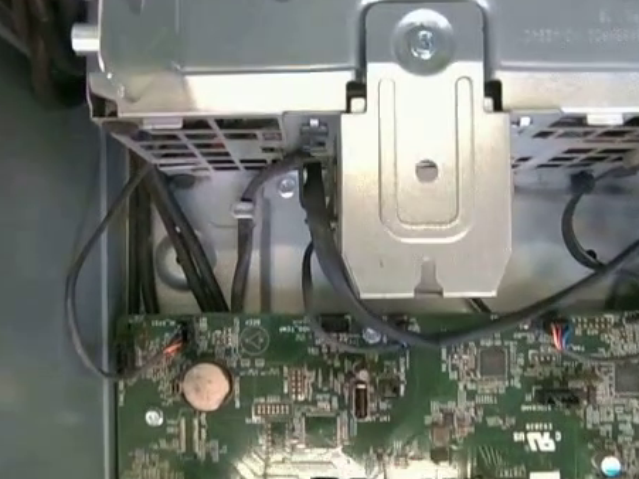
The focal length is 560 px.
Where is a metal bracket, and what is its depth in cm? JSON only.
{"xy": [425, 209], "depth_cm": 15.9}
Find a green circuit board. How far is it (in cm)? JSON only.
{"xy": [495, 432], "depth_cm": 24.0}
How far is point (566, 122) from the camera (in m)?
0.17
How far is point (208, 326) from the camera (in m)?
0.24
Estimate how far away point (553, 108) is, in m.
0.16
